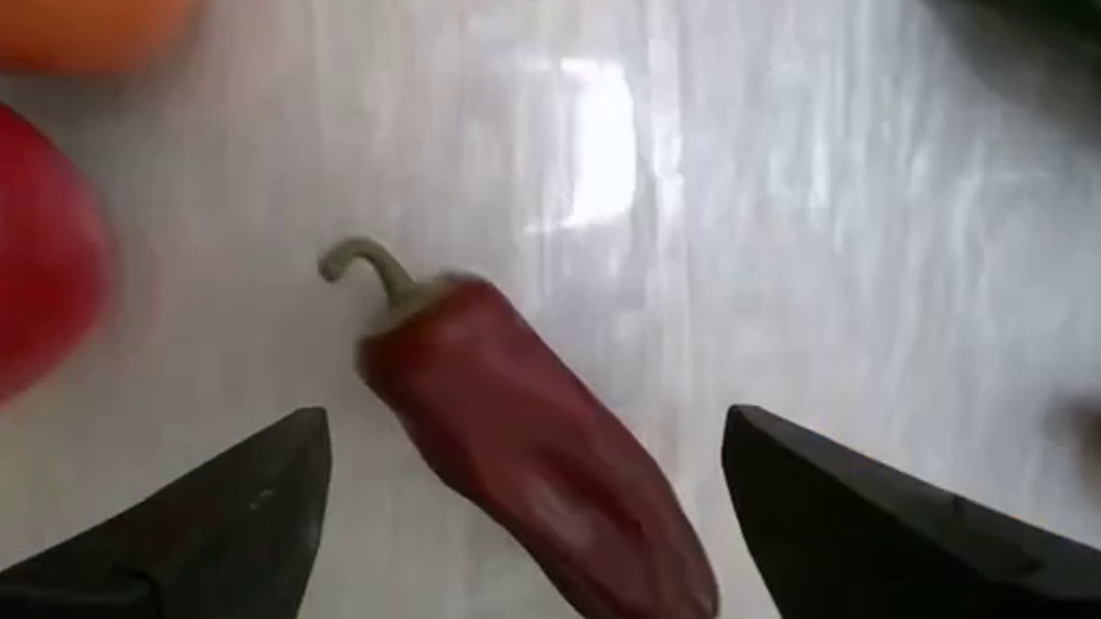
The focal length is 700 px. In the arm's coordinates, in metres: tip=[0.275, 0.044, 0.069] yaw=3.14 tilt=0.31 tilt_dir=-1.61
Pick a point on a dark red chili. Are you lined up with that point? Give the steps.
Dark red chili: pixel (530, 457)
Where the gripper would land: (508, 396)
Offset right in the picture ≈ 0.005 m
Offset up in the picture ≈ -0.013 m
Picture right, in the arm's axes = (cos(yaw), sin(yaw)) = (cos(3.14), sin(3.14)) = (-1.000, 0.002)
Picture up, in the arm's axes = (-sin(yaw), cos(yaw)) = (-0.002, -1.000)
Move = offset right * picture right + offset up * picture up = 0.005 * (-1.000, 0.002) + (-0.013) * (-0.002, -1.000) = (-0.005, 0.013) m
New position = tip + move = (0.275, 0.044) + (-0.005, 0.013) = (0.270, 0.057) m
Distance to move = sqrt((-0.005)^2 + 0.013^2) = 0.014 m
Lined up (within 0.02 m)? 0.014 < 0.02, so yes
